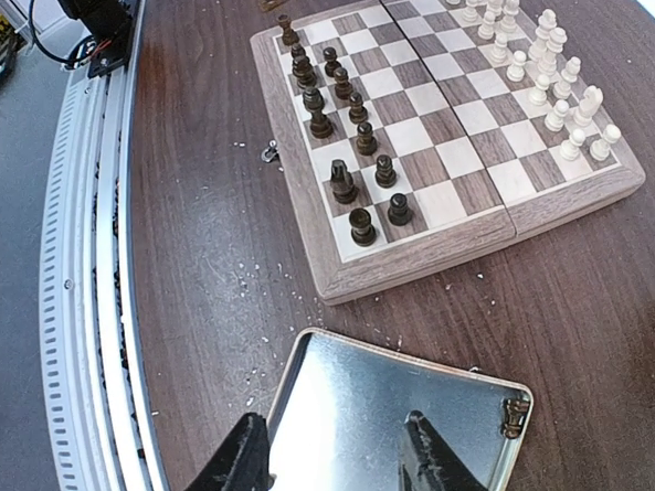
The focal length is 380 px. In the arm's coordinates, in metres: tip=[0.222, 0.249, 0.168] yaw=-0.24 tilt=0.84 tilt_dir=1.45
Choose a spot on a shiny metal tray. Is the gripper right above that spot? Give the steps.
Shiny metal tray: pixel (348, 392)
Going straight down, the gripper lands at: (363, 403)
Error right in the image ≈ -0.010 m
Error up in the image ≈ 0.009 m
Image right, in the arm's axes = (cos(yaw), sin(yaw)) = (cos(-0.24), sin(-0.24)) = (0.971, -0.238)
Image up, in the arm's axes = (-sin(yaw), cos(yaw)) = (0.238, 0.971)
Move = error right * image right + error up * image up = -0.010 * (0.971, -0.238) + 0.009 * (0.238, 0.971) = (-0.008, 0.011) m
Target = tip + move = (0.222, 0.249) + (-0.008, 0.011) = (0.214, 0.260) m
Length of the move = sqrt((-0.008)^2 + 0.011^2) = 0.014 m
Lined up (within 0.02 m)? 0.014 < 0.02, so yes
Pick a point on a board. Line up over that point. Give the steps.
Board: pixel (486, 179)
Going straight down, the gripper lands at: (363, 403)
Error right in the image ≈ 0.098 m
Error up in the image ≈ 0.147 m
Image right, in the arm's axes = (cos(yaw), sin(yaw)) = (cos(-0.24), sin(-0.24)) = (0.971, -0.238)
Image up, in the arm's axes = (-sin(yaw), cos(yaw)) = (0.238, 0.971)
Move = error right * image right + error up * image up = 0.098 * (0.971, -0.238) + 0.147 * (0.238, 0.971) = (0.130, 0.119) m
Target = tip + move = (0.222, 0.249) + (0.130, 0.119) = (0.352, 0.368) m
Length of the move = sqrt(0.130^2 + 0.119^2) = 0.176 m
Lined up to begin with (within 0.02 m)? 0.176 >= 0.02, so no
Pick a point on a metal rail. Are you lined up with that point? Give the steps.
Metal rail: pixel (101, 424)
Going straight down, the gripper lands at: (363, 403)
Error right in the image ≈ -0.224 m
Error up in the image ≈ -0.035 m
Image right, in the arm's axes = (cos(yaw), sin(yaw)) = (cos(-0.24), sin(-0.24)) = (0.971, -0.238)
Image up, in the arm's axes = (-sin(yaw), cos(yaw)) = (0.238, 0.971)
Move = error right * image right + error up * image up = -0.224 * (0.971, -0.238) + (-0.035) * (0.238, 0.971) = (-0.226, 0.019) m
Target = tip + move = (0.222, 0.249) + (-0.226, 0.019) = (-0.004, 0.268) m
Length of the move = sqrt((-0.226)^2 + 0.019^2) = 0.227 m
Lined up (within 0.02 m)? 0.227 >= 0.02, so no
